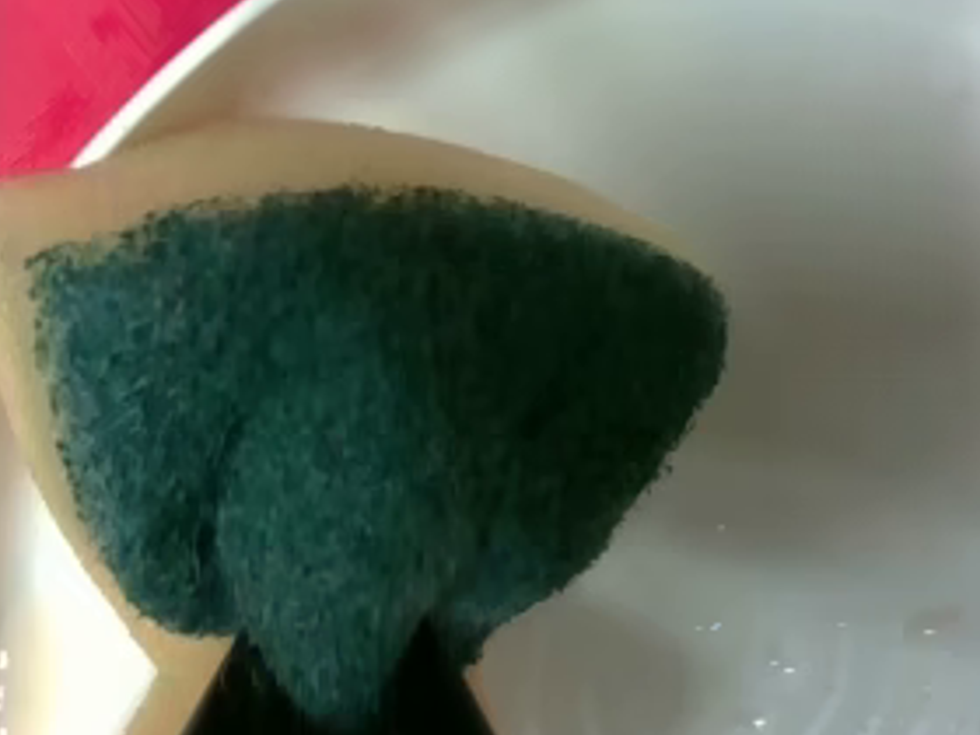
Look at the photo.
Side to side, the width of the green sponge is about 38 millimetres.
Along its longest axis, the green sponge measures 55 millimetres.
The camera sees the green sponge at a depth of 85 millimetres.
